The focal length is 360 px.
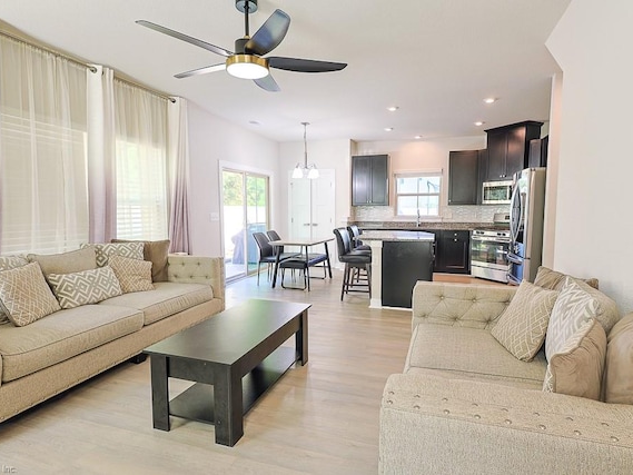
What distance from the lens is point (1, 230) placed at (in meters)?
2.88

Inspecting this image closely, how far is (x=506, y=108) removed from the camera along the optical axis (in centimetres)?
487

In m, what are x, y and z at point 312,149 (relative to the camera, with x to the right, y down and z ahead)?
(-0.08, -1.83, 7.42)

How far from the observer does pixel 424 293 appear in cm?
234

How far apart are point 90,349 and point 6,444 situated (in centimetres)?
61

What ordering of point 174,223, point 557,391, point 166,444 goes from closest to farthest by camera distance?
point 557,391 < point 166,444 < point 174,223

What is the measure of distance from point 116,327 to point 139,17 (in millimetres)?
2294

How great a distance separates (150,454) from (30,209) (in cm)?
246

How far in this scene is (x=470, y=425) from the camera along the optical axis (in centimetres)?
91

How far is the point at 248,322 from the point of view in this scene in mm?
2484

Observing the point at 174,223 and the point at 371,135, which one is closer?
the point at 174,223

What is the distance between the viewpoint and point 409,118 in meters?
5.47

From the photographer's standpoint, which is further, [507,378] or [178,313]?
[178,313]

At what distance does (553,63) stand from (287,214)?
5.35 m

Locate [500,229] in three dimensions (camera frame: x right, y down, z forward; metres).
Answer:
(3.29, -0.14, 6.26)

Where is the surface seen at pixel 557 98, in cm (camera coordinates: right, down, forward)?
(250, -144, 359)

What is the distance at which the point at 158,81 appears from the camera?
409cm

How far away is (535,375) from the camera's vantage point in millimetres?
1553

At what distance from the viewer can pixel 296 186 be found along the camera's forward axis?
299 inches

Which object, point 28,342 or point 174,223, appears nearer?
point 28,342

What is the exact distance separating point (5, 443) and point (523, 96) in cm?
560

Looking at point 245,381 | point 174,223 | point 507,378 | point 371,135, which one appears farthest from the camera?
point 371,135

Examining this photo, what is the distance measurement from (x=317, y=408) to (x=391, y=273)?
2360mm
